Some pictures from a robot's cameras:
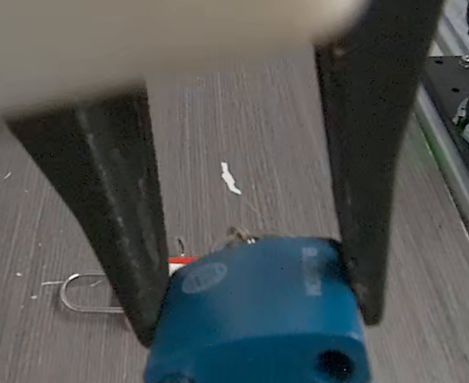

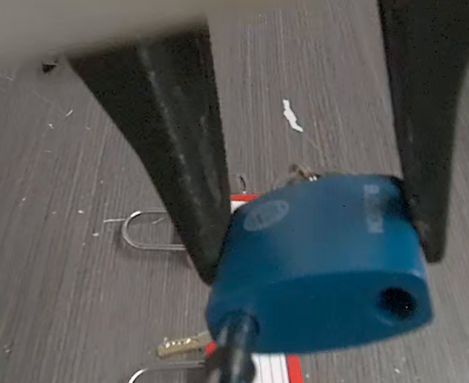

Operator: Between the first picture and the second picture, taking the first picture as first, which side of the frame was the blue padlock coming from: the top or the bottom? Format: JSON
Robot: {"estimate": "the bottom"}
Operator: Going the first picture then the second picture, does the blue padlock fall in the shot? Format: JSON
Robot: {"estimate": "no"}
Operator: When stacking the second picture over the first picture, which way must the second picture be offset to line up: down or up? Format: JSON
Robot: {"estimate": "down"}
